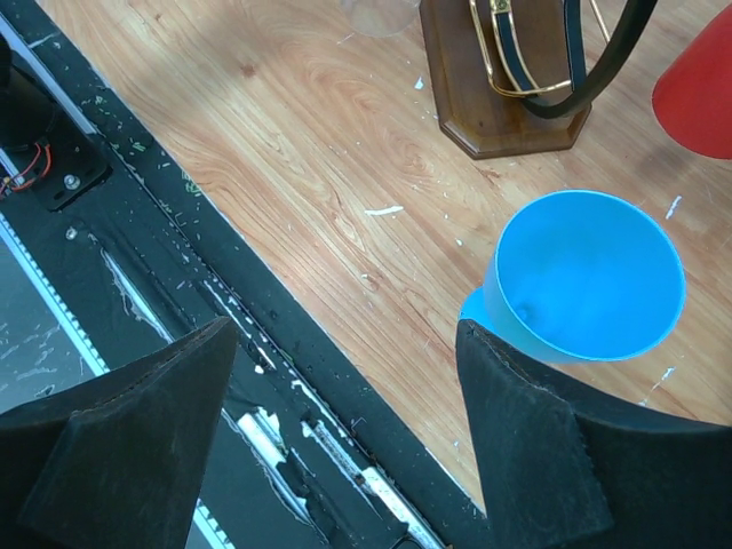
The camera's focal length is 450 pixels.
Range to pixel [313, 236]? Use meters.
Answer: 0.397 m.
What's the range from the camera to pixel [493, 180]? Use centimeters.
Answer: 40.0 cm.
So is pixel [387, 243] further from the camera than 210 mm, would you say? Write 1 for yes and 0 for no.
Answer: 1
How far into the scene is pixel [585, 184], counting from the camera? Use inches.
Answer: 15.4 in.
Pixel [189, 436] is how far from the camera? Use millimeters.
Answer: 111 mm.
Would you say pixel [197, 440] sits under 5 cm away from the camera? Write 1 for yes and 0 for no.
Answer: 0
